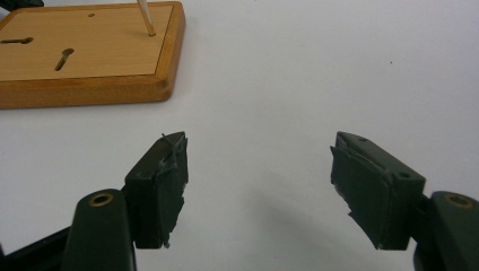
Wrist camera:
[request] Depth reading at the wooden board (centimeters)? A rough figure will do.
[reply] Its depth is about 19 centimeters.
